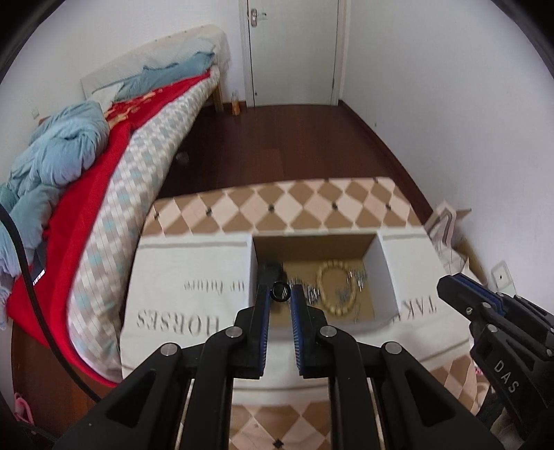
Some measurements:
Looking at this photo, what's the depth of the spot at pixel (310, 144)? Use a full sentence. The distance between the lens and the spot at pixel (310, 144) is 135.2 cm.
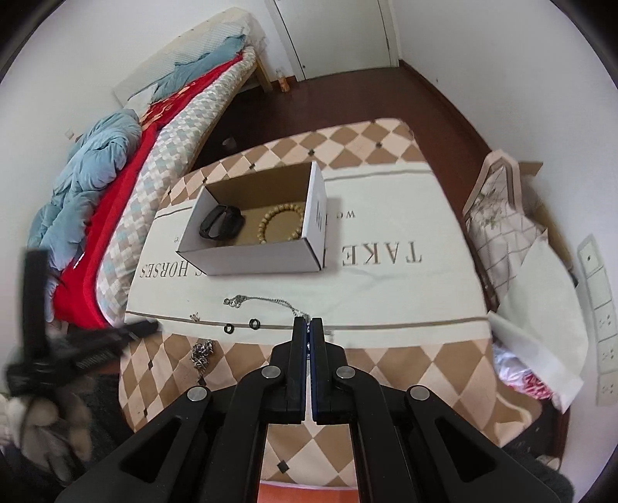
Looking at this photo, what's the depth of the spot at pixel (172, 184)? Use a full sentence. The distance between the lens and the spot at pixel (172, 184) is 51.0 cm.
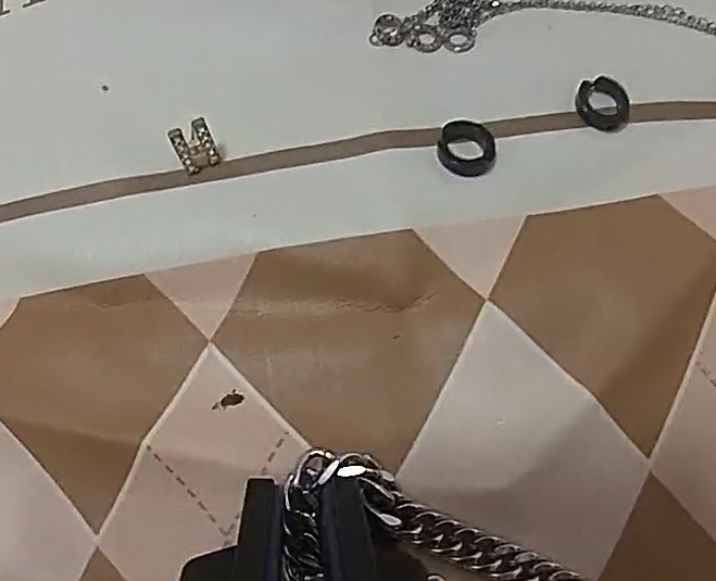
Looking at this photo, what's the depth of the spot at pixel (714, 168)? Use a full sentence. The distance between the lens and the spot at pixel (714, 168) is 14.6 cm.
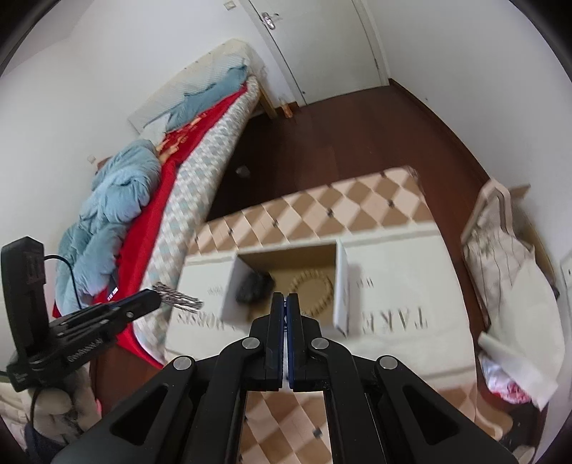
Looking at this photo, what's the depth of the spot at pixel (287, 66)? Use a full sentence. The distance between the lens and the spot at pixel (287, 66) is 149.7 cm.
